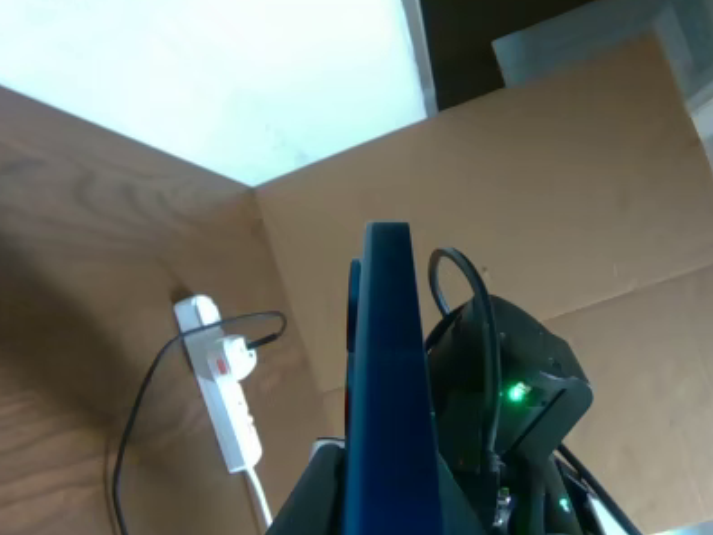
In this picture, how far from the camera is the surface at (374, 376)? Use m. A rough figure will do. It's about 0.08 m away.
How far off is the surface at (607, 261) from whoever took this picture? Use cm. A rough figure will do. That's 97 cm.
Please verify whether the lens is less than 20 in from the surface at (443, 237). No
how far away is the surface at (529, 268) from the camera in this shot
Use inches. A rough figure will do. Estimated at 39 in.
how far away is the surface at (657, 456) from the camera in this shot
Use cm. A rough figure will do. It's 96 cm away.
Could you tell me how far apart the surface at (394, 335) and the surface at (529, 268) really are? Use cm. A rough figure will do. Estimated: 96 cm.
